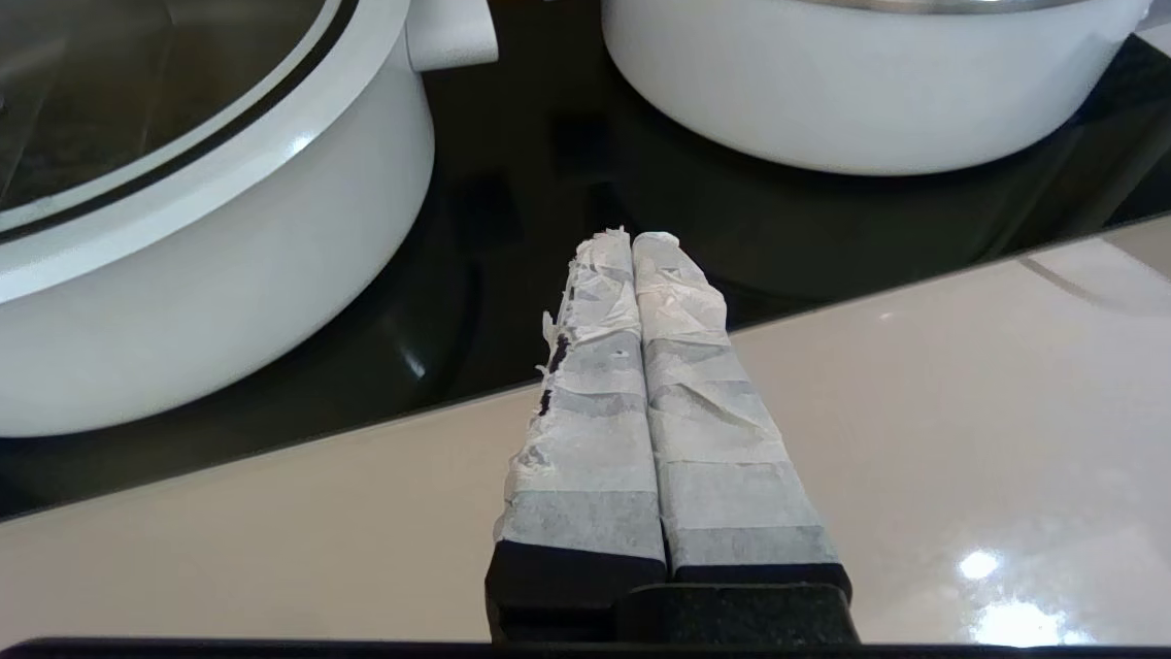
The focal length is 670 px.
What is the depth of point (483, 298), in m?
0.341
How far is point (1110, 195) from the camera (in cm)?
37.0
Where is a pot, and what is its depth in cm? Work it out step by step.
Location: (873, 92)
Endpoints: (606, 46), (1121, 46)
Size in pixels = 1121 - 606 = 515 px
Physical size ≈ 27.7 cm
Distance from the camera = focal length * physical size / size in pixels = 670 * 27.7 / 515 = 36.0 cm
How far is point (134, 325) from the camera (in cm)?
24.9
